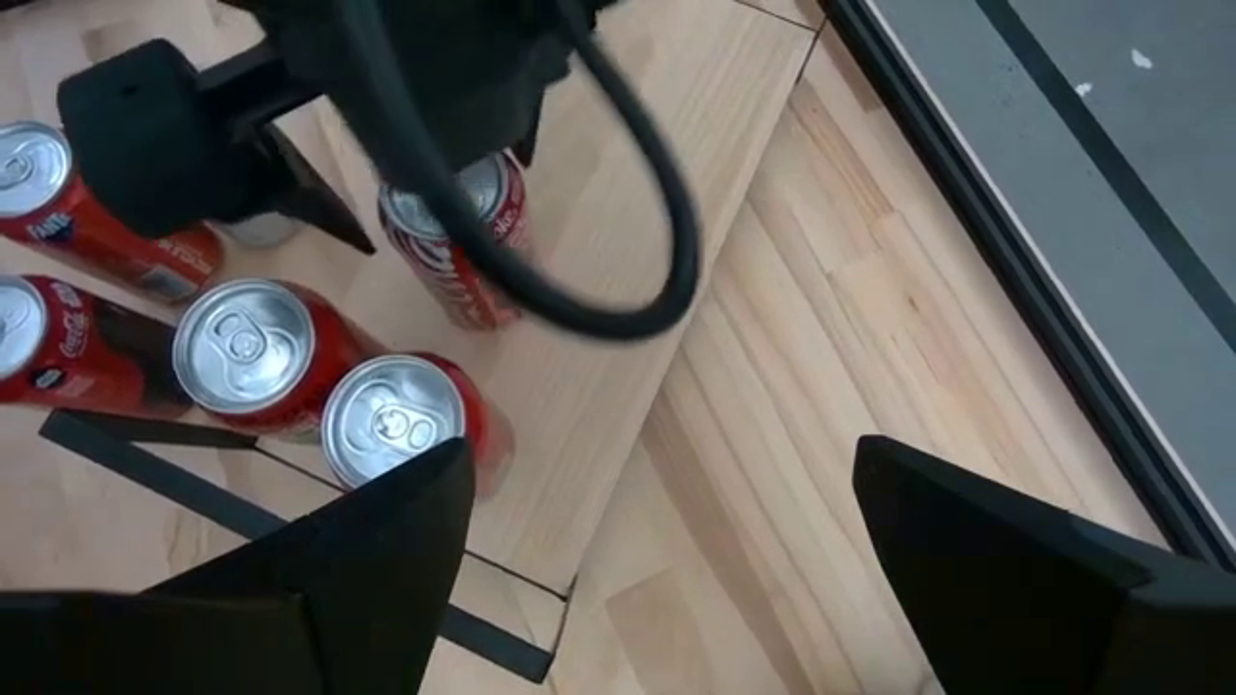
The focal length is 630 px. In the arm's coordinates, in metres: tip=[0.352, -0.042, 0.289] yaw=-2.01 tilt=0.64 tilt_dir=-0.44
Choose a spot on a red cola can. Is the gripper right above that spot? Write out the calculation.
Red cola can: pixel (267, 348)
Going straight down, the gripper lands at: (632, 512)
Gap right in the image ≈ -0.147 m
Gap up in the image ≈ 0.057 m
Image right, in the arm's axes = (cos(yaw), sin(yaw)) = (cos(-2.01), sin(-2.01)) = (-0.425, -0.905)
Image up, in the arm's axes = (-sin(yaw), cos(yaw)) = (0.905, -0.425)
Move = gap right · image right + gap up · image up = -0.147 · (-0.425, -0.905) + 0.057 · (0.905, -0.425) = (0.114, 0.109) m
New position = tip + move = (0.352, -0.042) + (0.114, 0.109) = (0.466, 0.067) m
Distance to move = √(0.114² + 0.109²) = 0.158 m
Lined up (within 0.02 m)? 0.158 ≥ 0.02, so no
